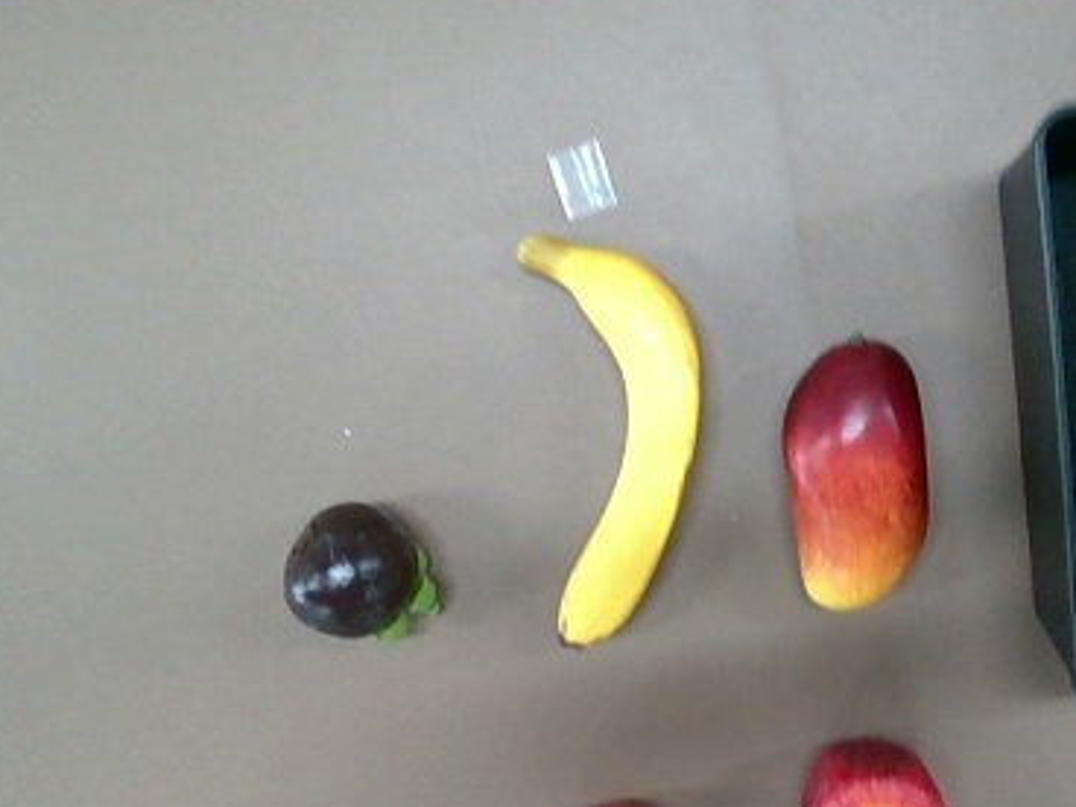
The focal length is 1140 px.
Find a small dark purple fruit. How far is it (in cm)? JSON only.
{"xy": [361, 577], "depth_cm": 50.7}
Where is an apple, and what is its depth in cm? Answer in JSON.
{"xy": [872, 799], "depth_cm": 50.8}
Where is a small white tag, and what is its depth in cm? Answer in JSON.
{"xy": [580, 171], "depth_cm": 51.6}
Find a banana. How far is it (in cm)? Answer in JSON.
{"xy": [618, 293], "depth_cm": 50.1}
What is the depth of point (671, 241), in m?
0.522
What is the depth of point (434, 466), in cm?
54.6
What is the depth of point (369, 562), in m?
0.508
